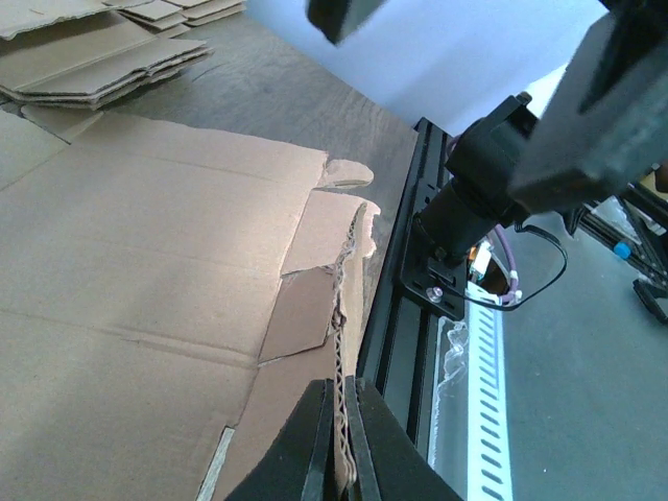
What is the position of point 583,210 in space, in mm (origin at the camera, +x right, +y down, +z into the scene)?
(410, -73, 677)

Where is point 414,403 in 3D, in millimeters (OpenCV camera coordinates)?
(54, 105, 286)

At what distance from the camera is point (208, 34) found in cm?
48.5

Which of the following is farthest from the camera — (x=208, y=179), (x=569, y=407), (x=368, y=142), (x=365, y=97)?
(x=365, y=97)

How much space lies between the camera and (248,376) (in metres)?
0.23

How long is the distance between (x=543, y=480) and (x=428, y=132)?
0.50 metres

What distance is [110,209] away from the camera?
0.27 m

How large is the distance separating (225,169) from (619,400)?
0.45 meters

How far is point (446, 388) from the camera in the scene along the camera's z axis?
306 millimetres

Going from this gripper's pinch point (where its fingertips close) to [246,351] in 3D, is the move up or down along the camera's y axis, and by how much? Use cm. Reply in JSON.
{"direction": "down", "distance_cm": 2.3}

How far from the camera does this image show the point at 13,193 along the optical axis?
0.792ft

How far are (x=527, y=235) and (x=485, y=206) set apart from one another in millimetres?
250

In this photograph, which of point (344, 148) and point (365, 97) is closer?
point (344, 148)

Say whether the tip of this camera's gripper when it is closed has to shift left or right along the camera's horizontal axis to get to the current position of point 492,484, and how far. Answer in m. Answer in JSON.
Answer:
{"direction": "right", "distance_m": 0.103}

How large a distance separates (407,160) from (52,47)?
38.8 cm

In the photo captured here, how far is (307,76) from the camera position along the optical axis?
1.805ft

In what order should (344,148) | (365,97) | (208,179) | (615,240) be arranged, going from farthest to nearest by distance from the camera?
(615,240)
(365,97)
(344,148)
(208,179)

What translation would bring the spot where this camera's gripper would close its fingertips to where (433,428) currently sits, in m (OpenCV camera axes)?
(0.064, 0.084, 0.182)

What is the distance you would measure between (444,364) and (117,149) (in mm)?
298

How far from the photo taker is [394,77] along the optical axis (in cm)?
64.5

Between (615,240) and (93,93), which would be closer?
(93,93)

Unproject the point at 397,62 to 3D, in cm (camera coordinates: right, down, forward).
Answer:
(9.1, -29.7, 63.0)

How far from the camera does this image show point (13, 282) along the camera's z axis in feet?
0.69

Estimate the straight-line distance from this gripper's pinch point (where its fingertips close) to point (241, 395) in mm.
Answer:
144

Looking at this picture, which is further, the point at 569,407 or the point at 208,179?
the point at 569,407

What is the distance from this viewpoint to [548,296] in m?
0.48
